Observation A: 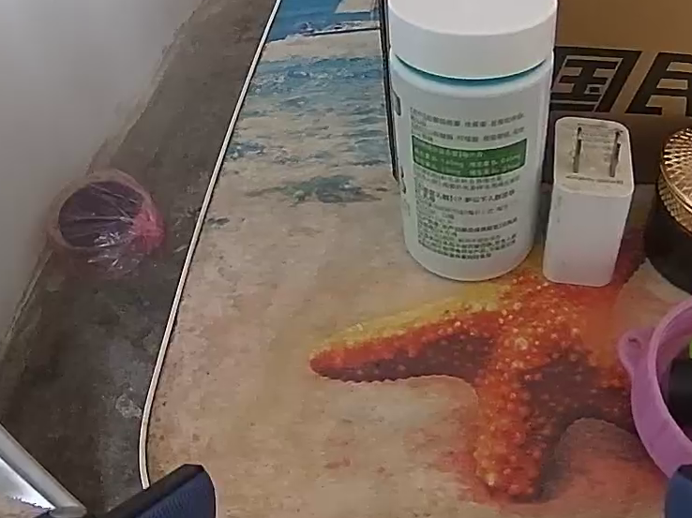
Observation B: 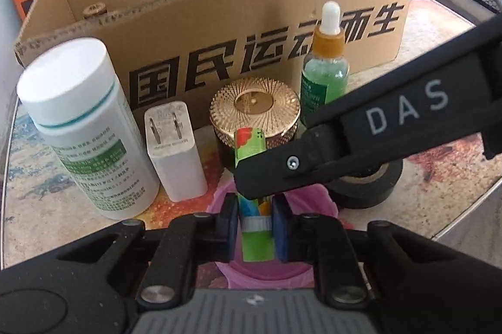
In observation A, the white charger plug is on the right.
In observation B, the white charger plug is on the left.
